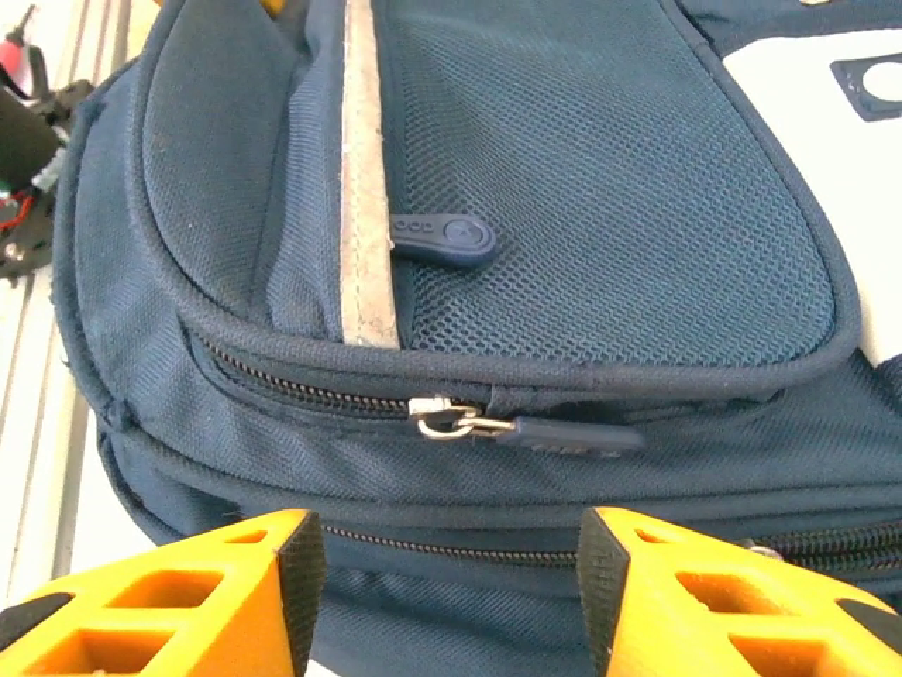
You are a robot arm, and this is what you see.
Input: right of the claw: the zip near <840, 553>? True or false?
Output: true
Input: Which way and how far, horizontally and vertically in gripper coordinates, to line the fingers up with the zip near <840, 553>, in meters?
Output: 0.087 m right / 0.026 m down
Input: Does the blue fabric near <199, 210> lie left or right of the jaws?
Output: left
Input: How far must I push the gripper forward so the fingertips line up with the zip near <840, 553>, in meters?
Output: 0.020 m
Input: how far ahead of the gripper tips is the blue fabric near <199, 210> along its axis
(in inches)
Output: 1.8 in
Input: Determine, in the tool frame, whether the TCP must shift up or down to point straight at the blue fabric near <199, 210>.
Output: up
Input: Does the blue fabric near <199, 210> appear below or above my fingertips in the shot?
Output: above
